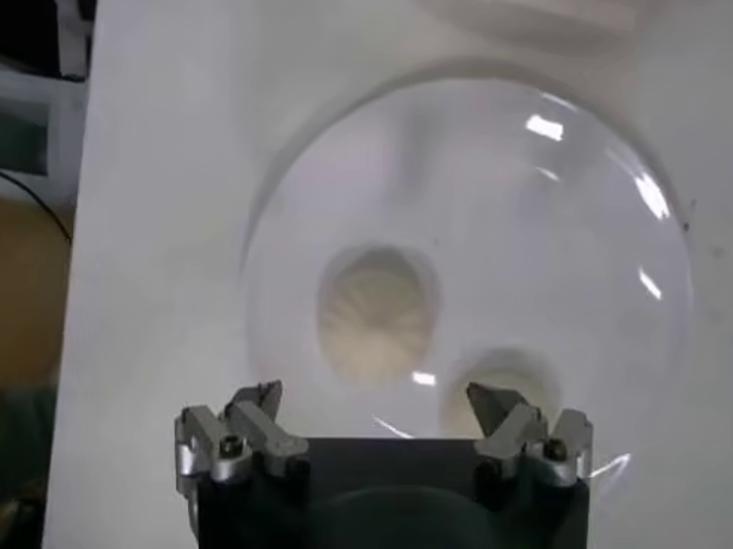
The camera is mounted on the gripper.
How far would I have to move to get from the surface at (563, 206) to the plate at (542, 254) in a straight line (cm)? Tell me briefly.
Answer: Roughly 3.8 cm.
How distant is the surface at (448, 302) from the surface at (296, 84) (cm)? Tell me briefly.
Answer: Roughly 19.6 cm.
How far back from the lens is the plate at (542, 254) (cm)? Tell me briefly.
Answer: Around 37.0 cm.
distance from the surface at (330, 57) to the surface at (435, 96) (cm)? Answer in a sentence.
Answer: I'd say 8.2 cm.
